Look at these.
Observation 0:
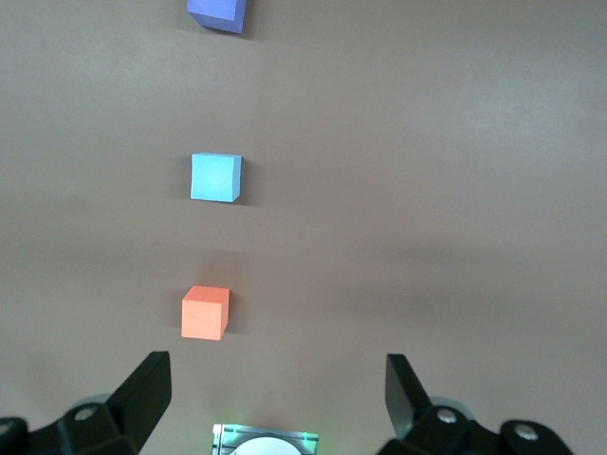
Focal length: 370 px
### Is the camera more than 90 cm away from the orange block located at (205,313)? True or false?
false

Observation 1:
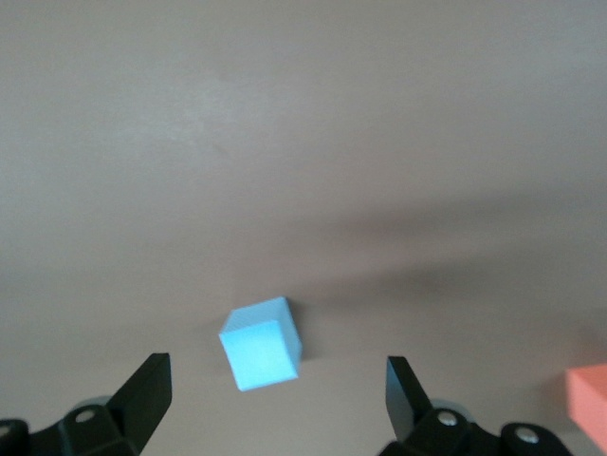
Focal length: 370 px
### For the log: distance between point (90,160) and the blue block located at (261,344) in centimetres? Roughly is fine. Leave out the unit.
26

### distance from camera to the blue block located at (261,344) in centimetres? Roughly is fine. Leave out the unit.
34

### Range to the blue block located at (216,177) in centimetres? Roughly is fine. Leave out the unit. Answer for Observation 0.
51

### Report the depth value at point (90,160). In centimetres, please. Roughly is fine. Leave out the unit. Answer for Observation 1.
38

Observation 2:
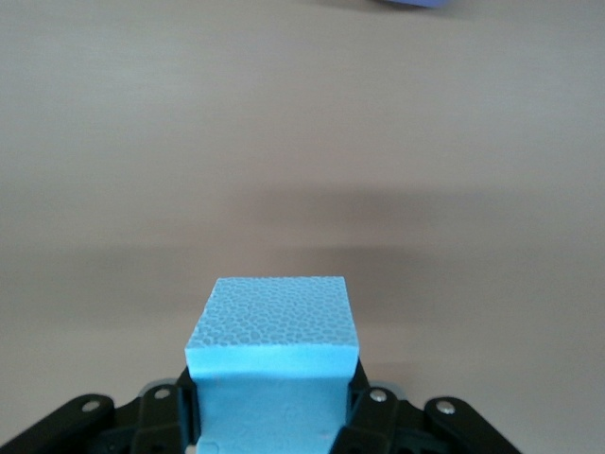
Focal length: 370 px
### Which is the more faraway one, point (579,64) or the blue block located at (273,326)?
point (579,64)

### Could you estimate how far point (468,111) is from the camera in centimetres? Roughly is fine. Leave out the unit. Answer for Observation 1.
35

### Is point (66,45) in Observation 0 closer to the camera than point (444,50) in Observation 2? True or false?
false

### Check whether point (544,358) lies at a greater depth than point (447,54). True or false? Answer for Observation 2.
true

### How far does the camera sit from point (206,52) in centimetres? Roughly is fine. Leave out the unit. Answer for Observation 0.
52

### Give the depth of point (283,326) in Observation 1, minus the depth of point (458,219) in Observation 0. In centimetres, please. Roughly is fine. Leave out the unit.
-23

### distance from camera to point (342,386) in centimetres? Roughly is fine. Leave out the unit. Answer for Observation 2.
13

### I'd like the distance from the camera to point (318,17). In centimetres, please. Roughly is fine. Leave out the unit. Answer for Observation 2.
28

